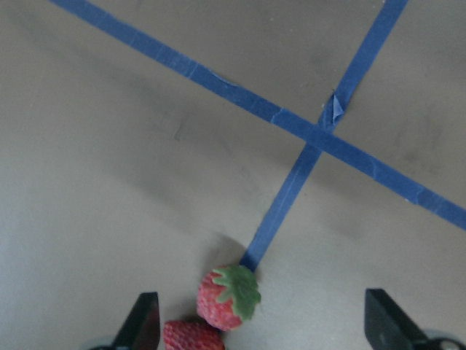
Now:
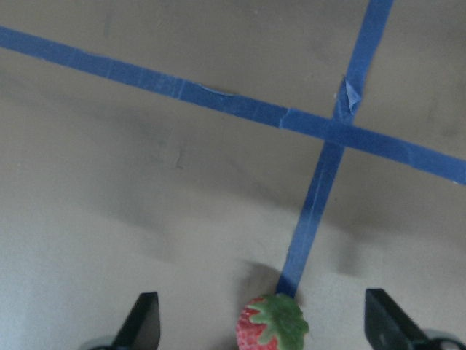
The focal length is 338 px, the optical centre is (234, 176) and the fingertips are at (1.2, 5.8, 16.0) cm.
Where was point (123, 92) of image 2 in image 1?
[141, 62]
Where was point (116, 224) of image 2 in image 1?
[110, 179]
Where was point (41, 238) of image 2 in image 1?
[37, 177]
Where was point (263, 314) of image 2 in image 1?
[224, 277]
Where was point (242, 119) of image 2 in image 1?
[240, 108]
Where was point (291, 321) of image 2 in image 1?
[247, 290]
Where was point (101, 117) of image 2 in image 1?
[116, 80]
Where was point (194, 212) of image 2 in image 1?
[181, 181]
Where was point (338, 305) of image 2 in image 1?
[289, 286]
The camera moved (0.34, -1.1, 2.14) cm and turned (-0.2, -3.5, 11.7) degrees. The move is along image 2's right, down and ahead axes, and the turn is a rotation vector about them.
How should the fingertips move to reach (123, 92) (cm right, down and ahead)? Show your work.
Same point in image 1: (141, 62)
Lens distortion: small
Corrected for the turn = (141, 62) rotated by (0.2, 3.5, -11.7) degrees = (142, 81)
Parallax in x = 142 - 123 = 19 px
Pixels from centre = 142 - 234 = -92 px
Depth = (focal length * move right - pixels from centre * move ahead) / parallax = (338 * 0.34 - (-92) * 2.14) / 19 = (114.92 - (-196.88)) / 19 = 311.8 / 19 = 16.4 cm
Right of the camera = (x - centre x) * depth / focal length = (123 - 234) * 16.4 / 338 = -5.4 cm
Down from the camera = (y - centre y) * depth / focal length = (92 - 176) * 16.4 / 338 = -4.1 cm
From the fingertips = (right, down, depth) - fingertips = (-5.4, -4.1, 16.4) - (1.2, 5.8, 16.0) = (-6.6, -9.9, 0.4) cm
Is that point where the fingertips would close? no
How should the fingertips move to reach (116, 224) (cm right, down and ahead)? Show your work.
Same point in image 1: (110, 179)
Lens distortion: small
Corrected for the turn = (110, 179) rotated by (0.2, 3.5, -11.7) degrees = (136, 200)
Parallax in y = 200 - 224 = -24 px
Pixels from centre = 200 - 176 = 24 px
Depth = (focal length * move down - pixels from centre * move ahead) / parallax = (338 * (-1.1) - 24 * 2.14) / (-24) = (-371.8 - 51.36) / (-24) = -423.16 / (-24) = 17.6 cm
Right of the camera = (x - centre x) * depth / focal length = (116 - 234) * 17.6 / 338 = -6.1 cm
Down from the camera = (y - centre y) * depth / focal length = (224 - 176) * 17.6 / 338 = 2.5 cm
From the fingertips = (right, down, depth) - fingertips = (-6.1, 2.5, 17.6) - (1.2, 5.8, 16.0) = (-7.3, -3.3, 1.6) cm
Is that point where the fingertips would close? no
